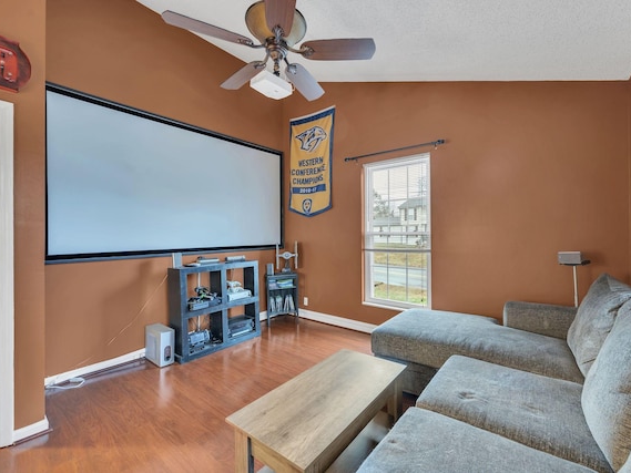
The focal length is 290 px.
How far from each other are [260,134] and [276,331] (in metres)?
2.81

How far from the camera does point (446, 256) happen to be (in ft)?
10.4

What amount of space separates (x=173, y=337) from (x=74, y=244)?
1.24 metres

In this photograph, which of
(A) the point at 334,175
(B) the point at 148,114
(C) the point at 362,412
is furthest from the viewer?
(A) the point at 334,175

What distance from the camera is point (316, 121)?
4.20m

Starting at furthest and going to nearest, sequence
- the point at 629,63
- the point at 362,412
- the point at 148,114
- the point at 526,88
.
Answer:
the point at 148,114
the point at 526,88
the point at 629,63
the point at 362,412

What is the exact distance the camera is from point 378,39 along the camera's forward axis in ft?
7.82

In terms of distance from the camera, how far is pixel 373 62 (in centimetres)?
292

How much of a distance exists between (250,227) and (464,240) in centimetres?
277

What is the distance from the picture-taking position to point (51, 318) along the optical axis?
2624mm

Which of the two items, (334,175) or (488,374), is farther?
(334,175)

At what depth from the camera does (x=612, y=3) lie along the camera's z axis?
1468 millimetres

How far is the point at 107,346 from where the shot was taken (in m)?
2.94

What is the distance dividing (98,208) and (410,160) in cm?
331

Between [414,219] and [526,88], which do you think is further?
[414,219]

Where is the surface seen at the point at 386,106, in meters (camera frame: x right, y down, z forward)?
(0.89, -1.62, 3.57)

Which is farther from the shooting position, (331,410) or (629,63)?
(629,63)

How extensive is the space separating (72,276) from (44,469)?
154 centimetres

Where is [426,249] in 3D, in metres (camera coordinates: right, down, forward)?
(1.31, 0.16, 3.35)

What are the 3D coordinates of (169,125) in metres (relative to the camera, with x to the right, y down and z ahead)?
(-1.62, -1.24, 3.35)

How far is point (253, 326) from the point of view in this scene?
12.5 ft

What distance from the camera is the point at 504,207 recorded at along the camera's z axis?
2795 mm

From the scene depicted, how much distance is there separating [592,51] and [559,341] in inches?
81.9
